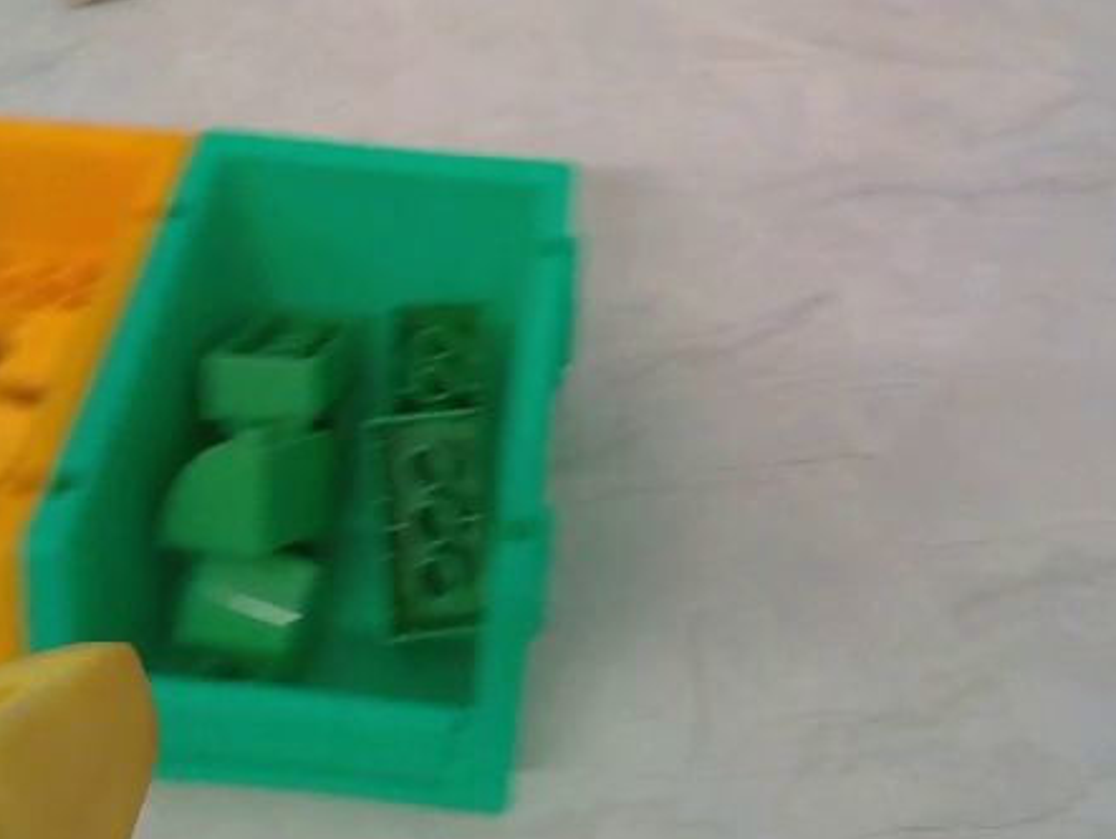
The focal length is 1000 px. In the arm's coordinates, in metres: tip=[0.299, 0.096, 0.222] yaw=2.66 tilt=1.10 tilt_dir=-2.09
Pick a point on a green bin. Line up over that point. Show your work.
Green bin: pixel (372, 203)
Where the gripper would land: below the picture
Error right in the picture ≈ -0.073 m
Error up in the picture ≈ 0.192 m
Picture right, in the arm's axes = (cos(yaw), sin(yaw)) = (cos(2.66), sin(2.66)) = (-0.886, 0.463)
Picture up, in the arm's axes = (-sin(yaw), cos(yaw)) = (-0.463, -0.886)
Move = error right × picture right + error up × picture up = -0.073 × (-0.886, 0.463) + 0.192 × (-0.463, -0.886) = (-0.024, -0.204) m
Target = tip + move = (0.299, 0.096) + (-0.024, -0.204) = (0.275, -0.108) m
Length of the move = √((-0.024)² + (-0.204)²) = 0.205 m
Lined up before moving (within 0.02 m)? 0.205 ≥ 0.02, so no
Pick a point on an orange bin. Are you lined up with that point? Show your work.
Orange bin: pixel (6, 180)
Where the gripper would land: below the picture
Error right in the picture ≈ -0.193 m
Error up in the picture ≈ 0.201 m
Picture right, in the arm's axes = (cos(yaw), sin(yaw)) = (cos(2.66), sin(2.66)) = (-0.886, 0.463)
Picture up, in the arm's axes = (-sin(yaw), cos(yaw)) = (-0.463, -0.886)
Move = error right × picture right + error up × picture up = -0.193 × (-0.886, 0.463) + 0.201 × (-0.463, -0.886) = (0.078, -0.267) m
Target = tip + move = (0.299, 0.096) + (0.078, -0.267) = (0.377, -0.171) m
Length of the move = √(0.078² + (-0.267)²) = 0.278 m
Lined up (within 0.02 m)? 0.278 ≥ 0.02, so no
